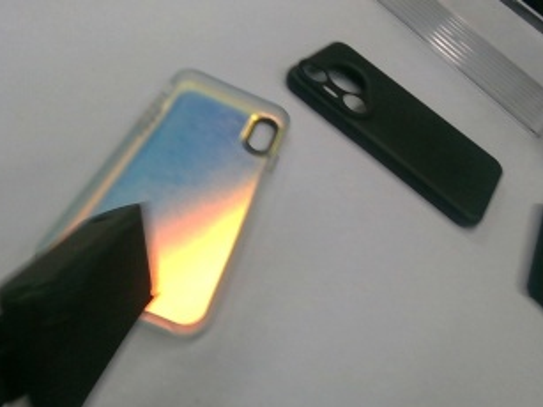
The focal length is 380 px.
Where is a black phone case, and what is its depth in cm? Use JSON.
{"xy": [435, 160], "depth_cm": 26.2}
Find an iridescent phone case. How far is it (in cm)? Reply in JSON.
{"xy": [188, 163], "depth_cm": 20.5}
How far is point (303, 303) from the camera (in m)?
0.18
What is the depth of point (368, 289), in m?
0.20
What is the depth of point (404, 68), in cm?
32.7
